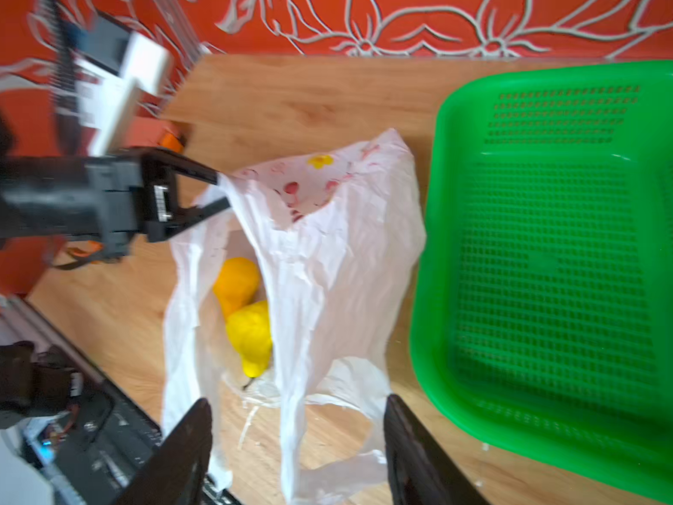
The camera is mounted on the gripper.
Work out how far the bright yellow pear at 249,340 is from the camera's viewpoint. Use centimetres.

33.6 cm

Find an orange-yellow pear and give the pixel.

236,281

